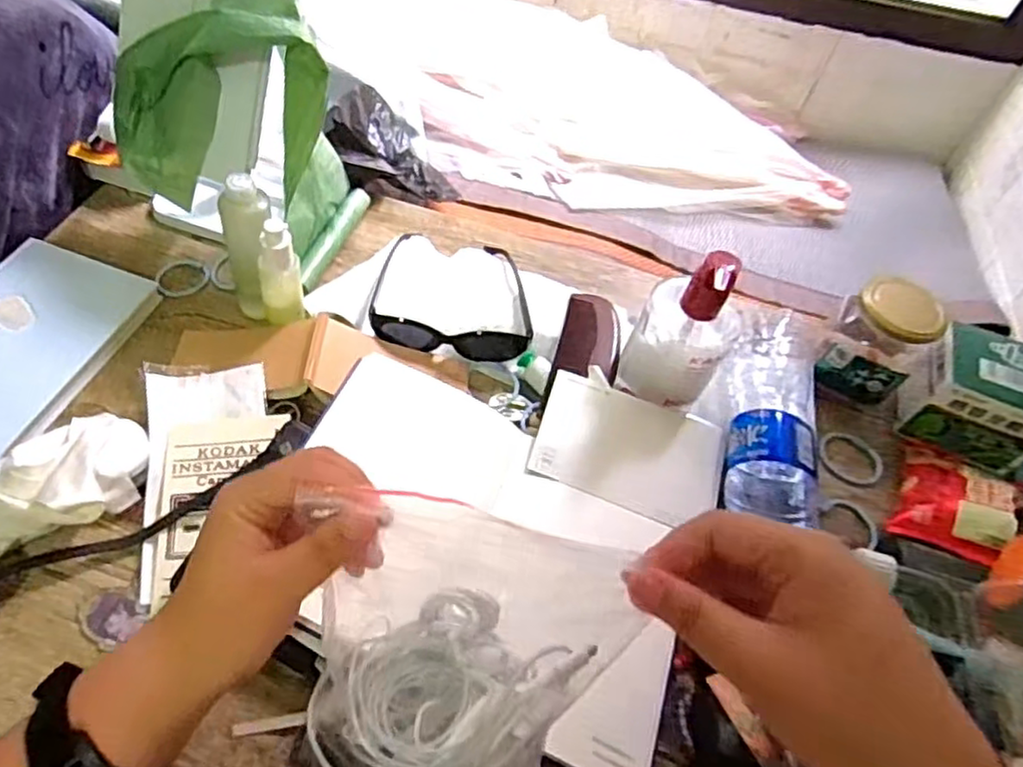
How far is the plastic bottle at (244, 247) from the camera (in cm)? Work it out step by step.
Opposite edges: (238, 172), (262, 319)
True size ~ 12.5 cm
Size in pixels = sqrt((262 - 238)**2 + (319 - 172)**2) = 149 px
Focal length ~ 680 px
Distance = focal length * true size / size in pixels = 680 * 12.5 / 149 = 57.0 cm
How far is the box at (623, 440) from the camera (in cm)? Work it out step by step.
Opposite edges: (540, 422), (718, 486)
True size ~ 14.7 cm
Size in pixels = sqrt((718 - 540)**2 + (486 - 422)**2) = 189 px
Distance = focal length * true size / size in pixels = 680 * 14.7 / 189 = 52.9 cm
